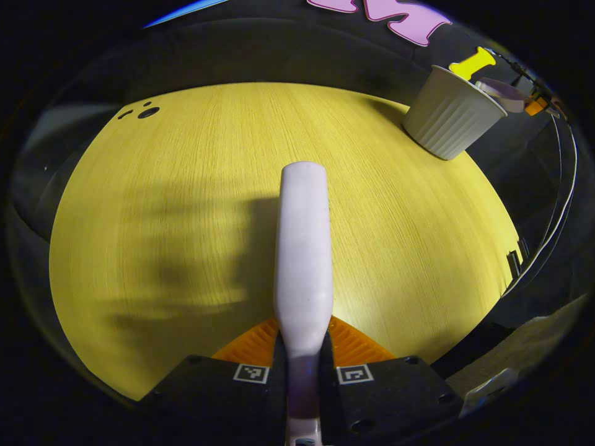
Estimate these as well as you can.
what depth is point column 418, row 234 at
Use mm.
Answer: I'd say 229 mm.
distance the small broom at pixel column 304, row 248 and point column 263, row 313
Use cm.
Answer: Estimated: 9.5 cm.
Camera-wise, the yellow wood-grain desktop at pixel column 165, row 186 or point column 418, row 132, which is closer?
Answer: It's the yellow wood-grain desktop at pixel column 165, row 186.
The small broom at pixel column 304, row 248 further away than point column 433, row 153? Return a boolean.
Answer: False
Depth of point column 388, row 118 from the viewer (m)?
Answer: About 0.375 m.
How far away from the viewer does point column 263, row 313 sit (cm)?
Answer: 15.9 cm or so.
